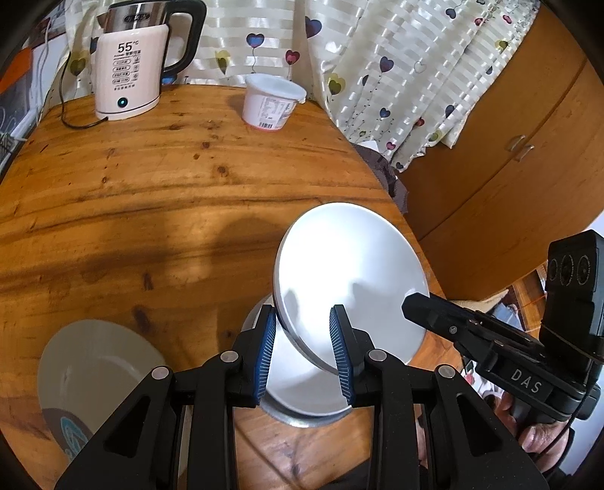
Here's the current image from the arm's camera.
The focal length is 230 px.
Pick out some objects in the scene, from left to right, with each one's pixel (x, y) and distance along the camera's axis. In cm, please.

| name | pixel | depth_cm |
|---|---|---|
| white plastic tub | [270, 100] | 33.6 |
| white plate | [348, 254] | 16.5 |

